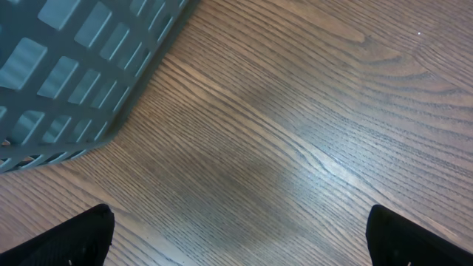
To line up with the basket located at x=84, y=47, the gripper must shift left.
The remaining forward travel before the fingers are even with the basket is 0.077 m.
In the wrist camera frame, the gripper points at the basket by going up.
